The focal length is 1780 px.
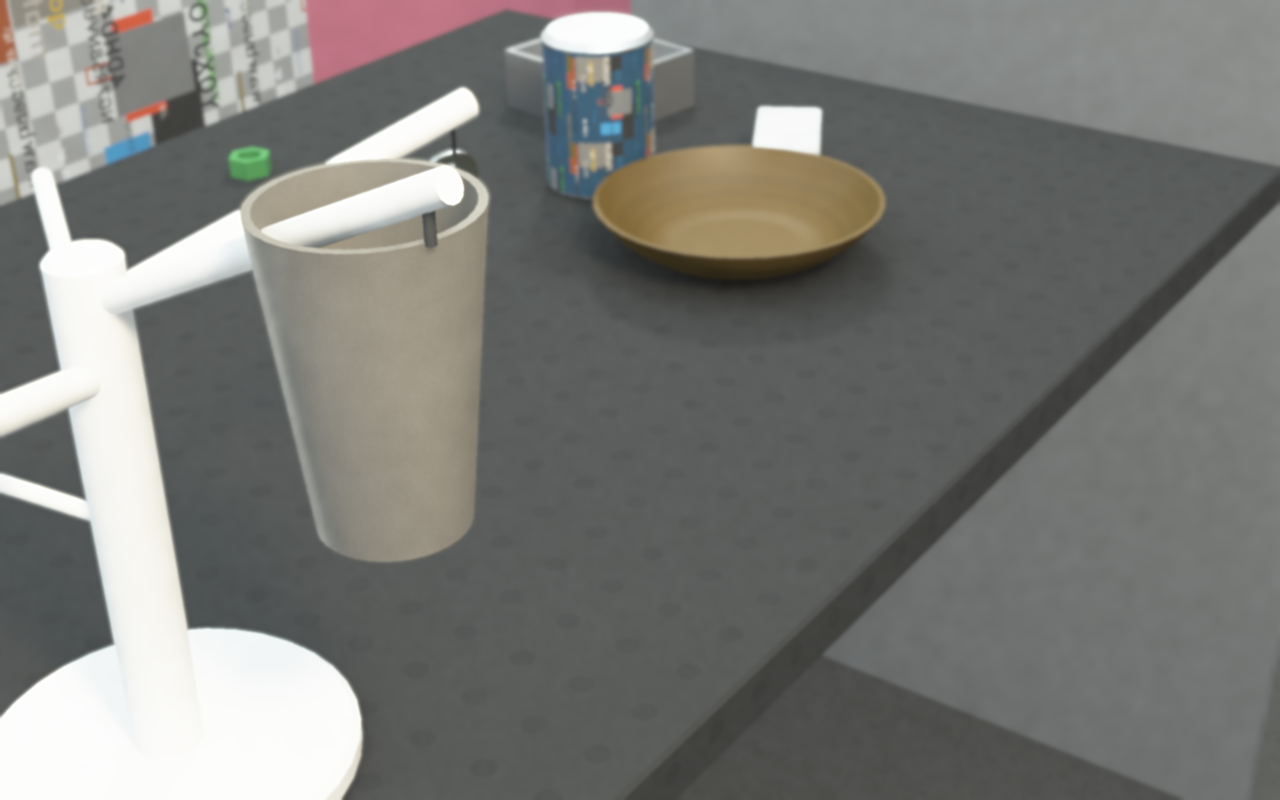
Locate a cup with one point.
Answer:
[377,358]

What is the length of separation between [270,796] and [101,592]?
0.188 metres

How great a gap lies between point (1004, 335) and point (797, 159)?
0.742 ft

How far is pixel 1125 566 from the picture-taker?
1702 mm

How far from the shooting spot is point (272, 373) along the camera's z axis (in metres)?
0.996

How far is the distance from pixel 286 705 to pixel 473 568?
0.134m

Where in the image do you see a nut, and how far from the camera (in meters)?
[250, 163], 1.244 meters

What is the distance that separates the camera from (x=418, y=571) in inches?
32.39

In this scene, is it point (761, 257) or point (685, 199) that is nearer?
point (761, 257)

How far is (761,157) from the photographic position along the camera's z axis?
3.903 feet

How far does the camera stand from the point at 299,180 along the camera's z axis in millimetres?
560

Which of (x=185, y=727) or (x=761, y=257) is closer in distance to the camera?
(x=185, y=727)

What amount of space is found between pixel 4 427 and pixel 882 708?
1461 mm

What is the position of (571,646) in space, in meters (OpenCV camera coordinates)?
(-0.030, 0.107, 0.771)

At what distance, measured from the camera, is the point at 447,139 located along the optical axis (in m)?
1.314

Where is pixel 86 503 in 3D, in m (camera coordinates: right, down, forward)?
(-0.201, 0.038, 0.646)

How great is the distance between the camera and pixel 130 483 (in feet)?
2.066

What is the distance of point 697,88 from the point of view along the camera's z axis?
140.4cm

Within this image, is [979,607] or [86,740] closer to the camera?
[86,740]
